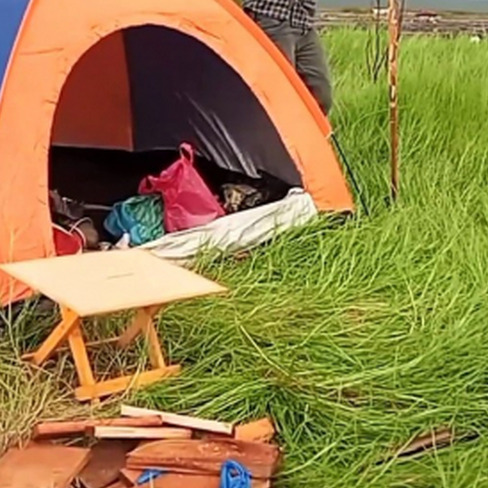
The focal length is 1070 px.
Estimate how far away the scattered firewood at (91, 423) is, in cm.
191.9
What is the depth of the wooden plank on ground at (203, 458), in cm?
183.1
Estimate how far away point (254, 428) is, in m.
1.937
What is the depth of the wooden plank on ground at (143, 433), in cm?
188.3
